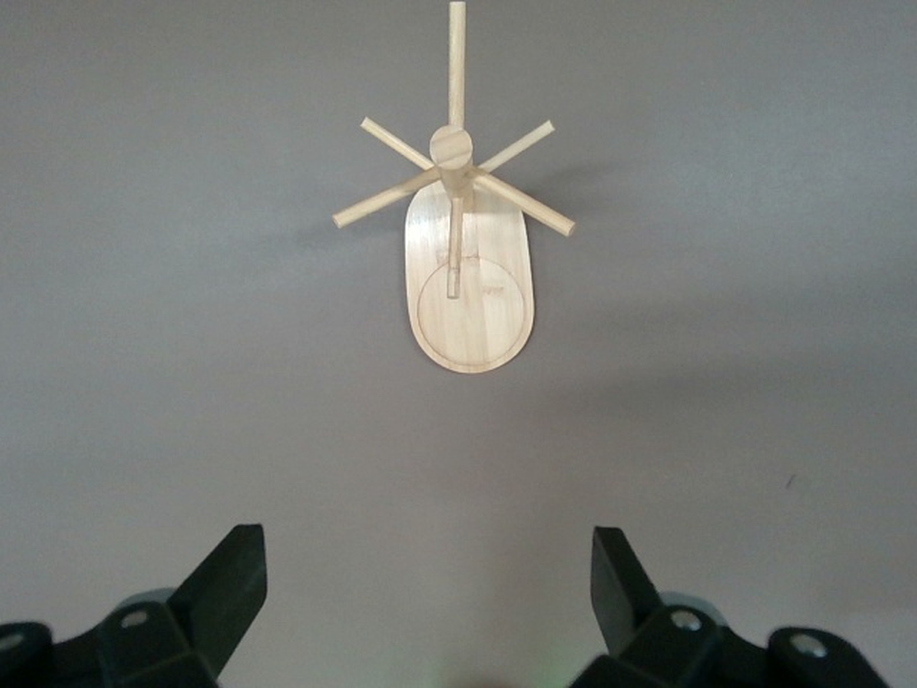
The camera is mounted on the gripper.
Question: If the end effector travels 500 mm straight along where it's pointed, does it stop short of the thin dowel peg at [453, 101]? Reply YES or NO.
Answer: NO

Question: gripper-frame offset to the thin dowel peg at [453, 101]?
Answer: 4 mm right, then 203 mm up, then 205 mm forward

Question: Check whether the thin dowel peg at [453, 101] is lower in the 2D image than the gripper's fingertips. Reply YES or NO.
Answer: NO

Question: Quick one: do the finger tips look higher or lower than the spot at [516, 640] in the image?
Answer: higher

